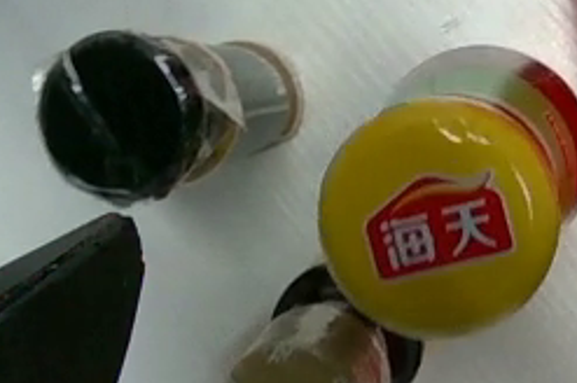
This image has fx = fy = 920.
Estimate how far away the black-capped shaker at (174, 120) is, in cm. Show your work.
Real span: about 3.8 cm
Endpoints: (134, 32), (200, 177)
Span in the image = sqrt((200 - 134)^2 + (177 - 32)^2) = 159 px
Distance = focal length * real span / span in the image = 920 * 3.8 / 159 = 22.0 cm
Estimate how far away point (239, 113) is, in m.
0.243
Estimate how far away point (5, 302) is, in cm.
10.3
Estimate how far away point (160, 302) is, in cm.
33.0
